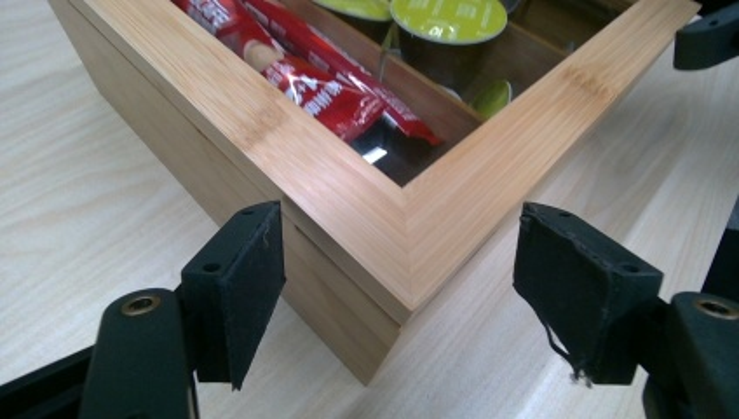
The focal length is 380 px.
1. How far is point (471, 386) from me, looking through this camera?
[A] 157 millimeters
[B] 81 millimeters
A
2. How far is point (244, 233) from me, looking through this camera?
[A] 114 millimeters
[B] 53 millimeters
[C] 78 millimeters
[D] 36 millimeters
C
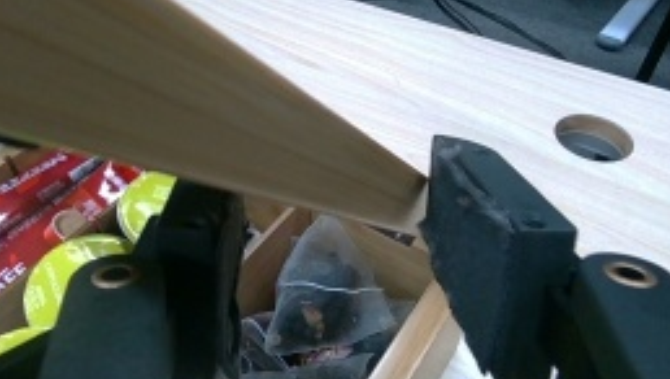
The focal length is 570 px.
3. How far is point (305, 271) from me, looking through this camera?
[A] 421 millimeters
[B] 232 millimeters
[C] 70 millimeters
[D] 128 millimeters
B
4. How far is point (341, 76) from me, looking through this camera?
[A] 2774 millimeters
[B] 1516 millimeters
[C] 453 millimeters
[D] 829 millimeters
C
